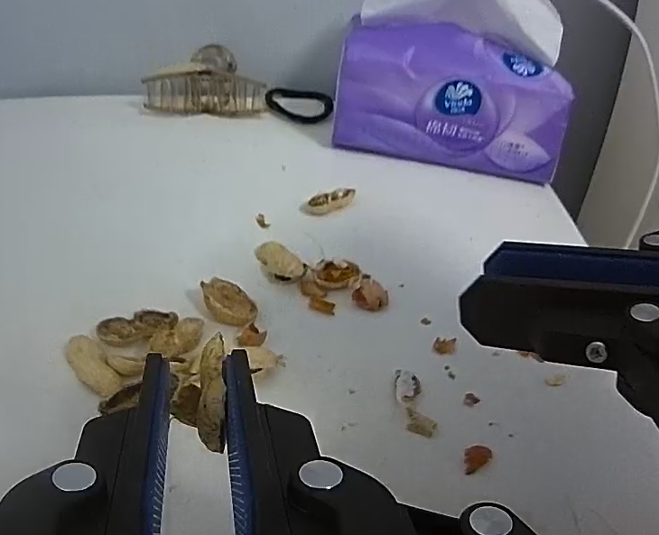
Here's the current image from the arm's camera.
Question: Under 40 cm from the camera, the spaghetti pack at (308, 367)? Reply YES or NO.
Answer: I don't see any spaghetti pack in this image.

Question: How far away from the viewer does point (211, 290) sit?
Answer: about 20.5 cm

Question: Where in the image do you see the white table, and how far from the camera (in centimetres)?
Answer: (20, 223), 23.2 cm

Question: Using depth, how far is point (459, 502) from point (67, 322)?
Answer: about 15.3 cm

